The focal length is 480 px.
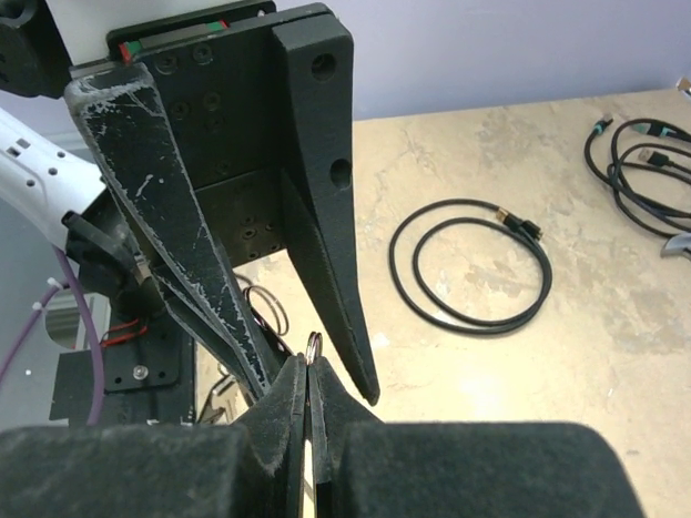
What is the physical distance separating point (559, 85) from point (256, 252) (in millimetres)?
691

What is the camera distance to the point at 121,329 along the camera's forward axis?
1.493ft

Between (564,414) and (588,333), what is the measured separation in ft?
0.31

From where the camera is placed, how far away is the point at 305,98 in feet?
0.45

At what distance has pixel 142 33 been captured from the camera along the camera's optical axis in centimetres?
12.8

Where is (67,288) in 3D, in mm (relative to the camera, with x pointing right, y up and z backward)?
(-294, -31, -488)

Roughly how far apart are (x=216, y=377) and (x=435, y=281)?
245 mm

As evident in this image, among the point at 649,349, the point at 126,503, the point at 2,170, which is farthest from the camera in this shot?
the point at 649,349

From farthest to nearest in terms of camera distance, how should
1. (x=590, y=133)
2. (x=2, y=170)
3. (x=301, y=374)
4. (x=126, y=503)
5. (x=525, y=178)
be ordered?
(x=590, y=133)
(x=525, y=178)
(x=2, y=170)
(x=301, y=374)
(x=126, y=503)

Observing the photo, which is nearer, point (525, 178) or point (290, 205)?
point (290, 205)

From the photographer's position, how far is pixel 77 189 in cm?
36.3

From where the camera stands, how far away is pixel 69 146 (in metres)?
0.61

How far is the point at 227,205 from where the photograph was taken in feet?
0.56

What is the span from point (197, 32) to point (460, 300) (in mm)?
422

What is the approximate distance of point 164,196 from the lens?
13.0 cm

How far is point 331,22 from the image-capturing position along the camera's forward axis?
0.440ft

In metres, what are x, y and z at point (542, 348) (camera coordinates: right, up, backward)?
(0.190, -0.087, -0.476)

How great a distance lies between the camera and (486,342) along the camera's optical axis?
47.8cm

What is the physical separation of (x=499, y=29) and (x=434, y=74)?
9.7 centimetres

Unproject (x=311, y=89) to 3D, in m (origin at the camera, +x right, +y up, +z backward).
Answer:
(-0.010, 0.047, -0.135)

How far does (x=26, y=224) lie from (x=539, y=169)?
0.63 meters

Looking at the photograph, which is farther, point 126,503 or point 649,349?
point 649,349

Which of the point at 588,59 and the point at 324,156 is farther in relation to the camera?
the point at 588,59
